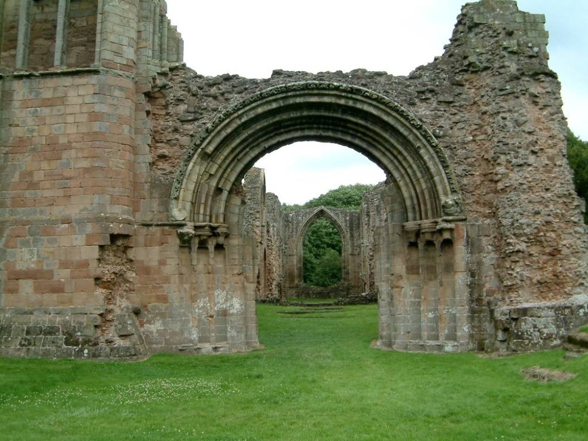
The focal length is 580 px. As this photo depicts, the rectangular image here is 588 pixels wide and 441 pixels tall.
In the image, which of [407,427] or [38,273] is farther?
[38,273]

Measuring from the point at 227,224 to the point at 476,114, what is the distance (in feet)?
16.6

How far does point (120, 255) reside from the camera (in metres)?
10.0

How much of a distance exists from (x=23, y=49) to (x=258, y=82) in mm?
4442

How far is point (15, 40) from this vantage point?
11.1m

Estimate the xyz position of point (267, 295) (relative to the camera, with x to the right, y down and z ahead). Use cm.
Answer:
(-127, 363, 2781)

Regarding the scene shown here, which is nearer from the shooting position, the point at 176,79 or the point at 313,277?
the point at 176,79

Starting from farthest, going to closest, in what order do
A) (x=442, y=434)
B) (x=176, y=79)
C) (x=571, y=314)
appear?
(x=176, y=79)
(x=571, y=314)
(x=442, y=434)

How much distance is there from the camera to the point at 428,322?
1024cm

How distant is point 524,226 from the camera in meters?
9.59

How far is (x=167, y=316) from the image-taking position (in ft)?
33.5

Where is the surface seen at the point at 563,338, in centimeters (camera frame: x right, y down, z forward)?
(408, 178, 870)

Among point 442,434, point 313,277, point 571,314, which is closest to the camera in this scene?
point 442,434

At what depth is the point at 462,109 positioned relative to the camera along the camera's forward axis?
10680 millimetres

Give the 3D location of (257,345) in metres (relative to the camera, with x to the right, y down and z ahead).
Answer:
(-0.69, 2.35, 10.82)

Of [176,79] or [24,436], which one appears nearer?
[24,436]

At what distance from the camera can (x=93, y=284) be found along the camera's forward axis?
376 inches

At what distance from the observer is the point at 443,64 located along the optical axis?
1092cm

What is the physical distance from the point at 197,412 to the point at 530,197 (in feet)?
21.9

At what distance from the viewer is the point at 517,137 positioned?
9953 mm

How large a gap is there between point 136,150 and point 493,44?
6.81 m

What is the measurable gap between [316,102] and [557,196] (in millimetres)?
4525

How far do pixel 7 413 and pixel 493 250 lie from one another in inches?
307
